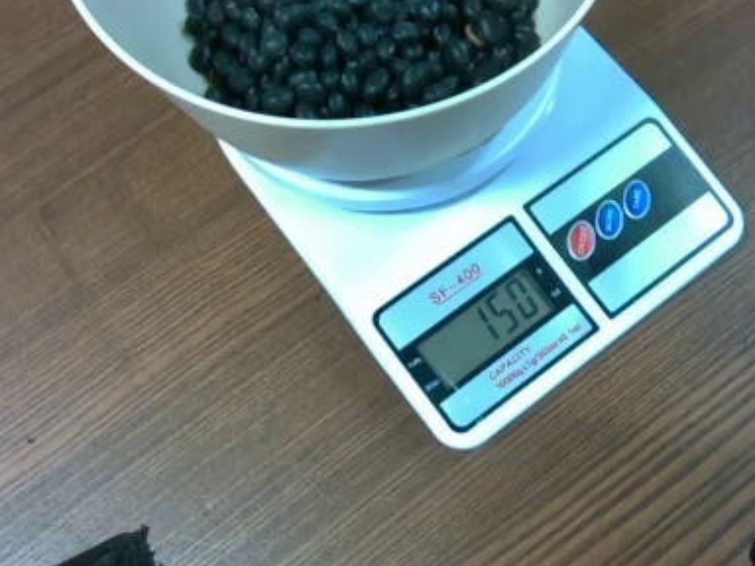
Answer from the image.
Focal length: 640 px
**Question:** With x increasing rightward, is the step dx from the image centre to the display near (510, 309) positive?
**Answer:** Yes.

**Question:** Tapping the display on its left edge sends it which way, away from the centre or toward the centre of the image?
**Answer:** Away from the centre.

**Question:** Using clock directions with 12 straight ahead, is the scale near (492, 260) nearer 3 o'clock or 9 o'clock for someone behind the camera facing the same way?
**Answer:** 3 o'clock.

